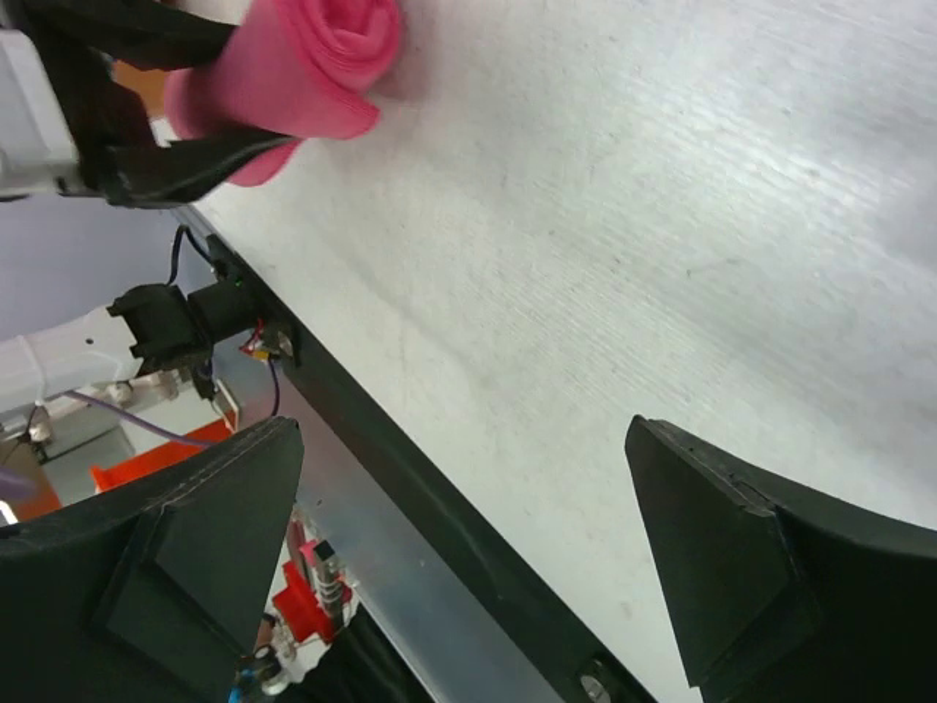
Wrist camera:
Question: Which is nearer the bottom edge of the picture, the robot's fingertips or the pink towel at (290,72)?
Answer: the robot's fingertips

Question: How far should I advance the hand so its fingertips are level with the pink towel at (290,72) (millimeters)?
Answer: 172 mm

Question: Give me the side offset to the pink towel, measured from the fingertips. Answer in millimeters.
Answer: left: 73 mm

